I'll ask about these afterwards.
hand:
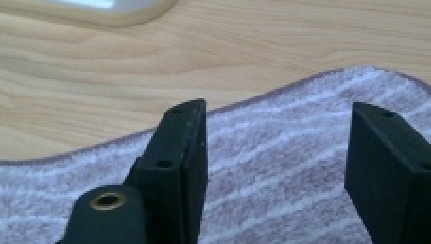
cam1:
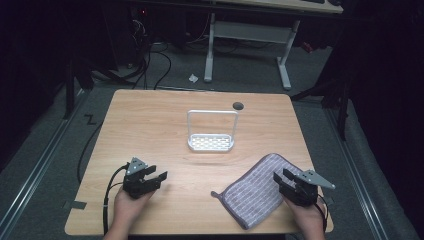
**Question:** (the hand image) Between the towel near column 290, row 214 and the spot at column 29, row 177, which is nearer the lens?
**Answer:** the towel near column 290, row 214

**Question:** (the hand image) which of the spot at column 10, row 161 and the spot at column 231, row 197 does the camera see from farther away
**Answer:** The spot at column 10, row 161 is further.

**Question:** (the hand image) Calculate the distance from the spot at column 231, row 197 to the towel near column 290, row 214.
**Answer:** About 0.026 m apart.

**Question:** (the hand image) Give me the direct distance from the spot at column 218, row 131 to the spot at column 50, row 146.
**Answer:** My estimate is 0.083 m.

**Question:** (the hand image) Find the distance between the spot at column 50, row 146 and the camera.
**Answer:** Close to 0.208 m.

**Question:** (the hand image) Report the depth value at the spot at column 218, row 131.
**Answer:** Close to 0.201 m.

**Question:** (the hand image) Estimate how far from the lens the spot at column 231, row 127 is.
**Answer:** About 0.202 m from the camera.

